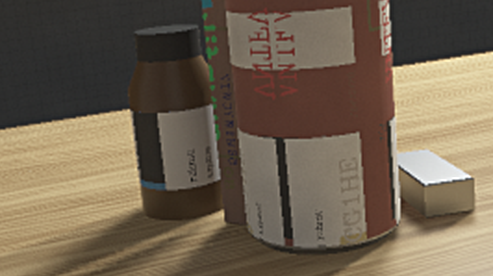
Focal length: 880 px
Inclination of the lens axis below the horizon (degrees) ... 14
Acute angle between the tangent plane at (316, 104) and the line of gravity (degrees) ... 0
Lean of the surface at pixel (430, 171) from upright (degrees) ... 90
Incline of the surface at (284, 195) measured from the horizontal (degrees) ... 90
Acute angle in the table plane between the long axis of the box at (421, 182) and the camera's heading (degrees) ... 9
